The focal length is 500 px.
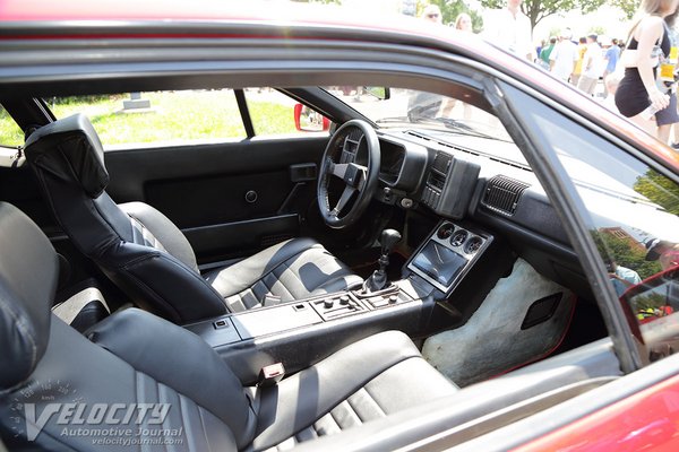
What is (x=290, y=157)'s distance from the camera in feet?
10.1

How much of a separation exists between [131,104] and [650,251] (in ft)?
8.23

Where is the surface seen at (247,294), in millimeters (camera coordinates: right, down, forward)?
(-445, 330, 2408)

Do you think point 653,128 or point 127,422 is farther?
point 653,128

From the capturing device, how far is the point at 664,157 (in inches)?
44.9

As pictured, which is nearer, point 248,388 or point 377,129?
point 248,388

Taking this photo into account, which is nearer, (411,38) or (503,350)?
(411,38)

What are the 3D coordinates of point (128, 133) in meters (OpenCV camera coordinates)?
(-1.28, -0.56, 3.04)

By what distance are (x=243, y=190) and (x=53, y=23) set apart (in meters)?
2.37

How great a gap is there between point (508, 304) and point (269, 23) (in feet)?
6.08

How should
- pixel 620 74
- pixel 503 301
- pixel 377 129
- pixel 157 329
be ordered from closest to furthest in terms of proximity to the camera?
pixel 157 329 → pixel 503 301 → pixel 377 129 → pixel 620 74

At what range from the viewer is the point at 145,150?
2.78 m

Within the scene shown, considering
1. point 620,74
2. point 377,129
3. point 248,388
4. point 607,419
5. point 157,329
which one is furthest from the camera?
point 620,74

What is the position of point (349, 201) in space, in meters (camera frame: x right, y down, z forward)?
(0.05, -0.13, 2.62)

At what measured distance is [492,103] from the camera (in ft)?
3.18

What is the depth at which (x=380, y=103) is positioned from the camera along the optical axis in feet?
9.44

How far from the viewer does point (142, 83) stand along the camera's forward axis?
2.51 feet

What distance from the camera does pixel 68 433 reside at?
83 cm

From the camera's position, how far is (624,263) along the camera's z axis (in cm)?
107

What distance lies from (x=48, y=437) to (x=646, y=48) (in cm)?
447

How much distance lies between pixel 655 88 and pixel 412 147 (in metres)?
2.58

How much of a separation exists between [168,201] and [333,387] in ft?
5.73

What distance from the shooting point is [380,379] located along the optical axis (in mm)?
1577
